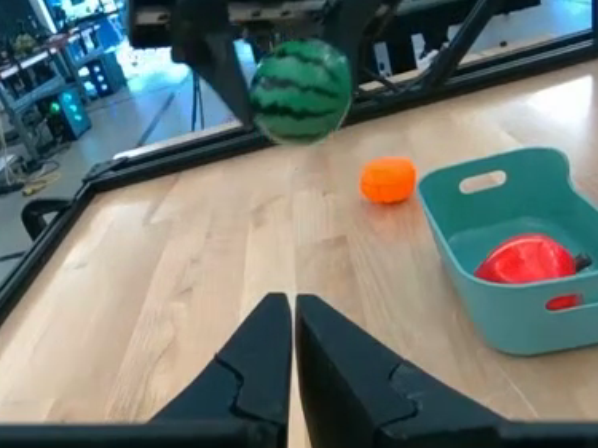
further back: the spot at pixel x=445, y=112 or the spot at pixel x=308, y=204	the spot at pixel x=445, y=112
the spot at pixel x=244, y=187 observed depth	62.0cm
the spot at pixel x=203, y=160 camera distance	73.0cm
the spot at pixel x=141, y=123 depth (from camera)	393.4cm
